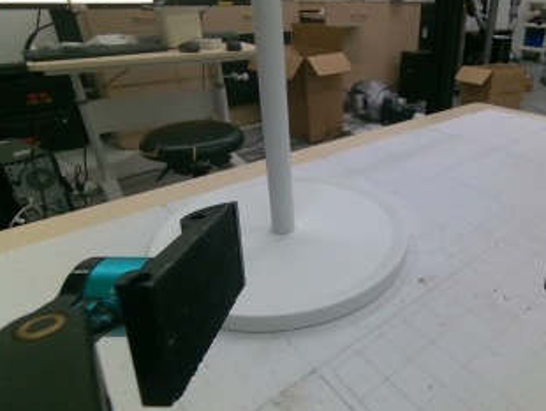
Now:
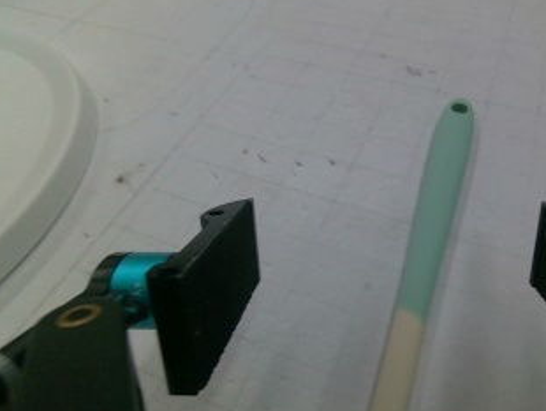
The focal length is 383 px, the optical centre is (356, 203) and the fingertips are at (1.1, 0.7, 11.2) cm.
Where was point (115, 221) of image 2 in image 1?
[418, 300]
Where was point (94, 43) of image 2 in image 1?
[406, 205]
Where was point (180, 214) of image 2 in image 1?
[454, 310]
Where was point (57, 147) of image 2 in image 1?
[396, 253]
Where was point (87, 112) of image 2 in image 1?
[407, 240]
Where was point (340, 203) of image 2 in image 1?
out of view
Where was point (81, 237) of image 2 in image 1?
[399, 302]
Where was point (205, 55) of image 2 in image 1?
[471, 229]
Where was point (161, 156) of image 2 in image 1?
[444, 276]
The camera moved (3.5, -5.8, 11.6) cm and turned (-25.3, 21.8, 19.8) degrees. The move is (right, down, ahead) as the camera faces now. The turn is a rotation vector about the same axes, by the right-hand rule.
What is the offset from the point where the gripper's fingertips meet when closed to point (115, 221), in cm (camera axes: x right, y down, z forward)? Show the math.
In image 1: (418, 300)
Lens distortion: small
Without the rotation = (418, 300) rotated by (25.3, -21.8, -19.8) degrees = (270, 128)
Parallax in x = 270 - 115 = 155 px
Pixels from centre = 270 - 356 = -86 px
Depth = (focal length * move right - pixels from centre * move ahead) / parallax = (383 * 3.5 - (-86) * 11.6) / 155 = (1340.5 - (-997.6)) / 155 = 2338.1 / 155 = 15.1 cm
Right of the camera = (x - centre x) * depth / focal length = (115 - 356) * 15.1 / 383 = -9.5 cm
Down from the camera = (y - centre y) * depth / focal length = (221 - 203) * 15.1 / 383 = 0.7 cm
From the fingertips = (right, down, depth) - fingertips = (-9.5, 0.7, 15.1) - (1.1, 0.7, 11.2) = (-10.6, 0.0, 3.9) cm
Is that point where the fingertips would close? no
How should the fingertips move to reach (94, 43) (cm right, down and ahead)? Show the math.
In image 1: (406, 205)
Lens distortion: small
Without the rotation = (406, 205) rotated by (25.3, -21.8, -19.8) degrees = (220, 31)
Parallax in x = 220 - 94 = 126 px
Pixels from centre = 220 - 356 = -136 px
Depth = (focal length * move right - pixels from centre * move ahead) / parallax = (383 * 3.5 - (-136) * 11.6) / 126 = (1340.5 - (-1577.6)) / 126 = 2918.1 / 126 = 23.2 cm
Right of the camera: about -16.1 cm
Down from the camera: about -9.8 cm
From the fingertips = (right, down, depth) - fingertips = (-16.1, -9.8, 23.2) - (1.1, 0.7, 11.2) = (-17.2, -10.5, 12.0) cm
Is that point where the fingertips would close? no
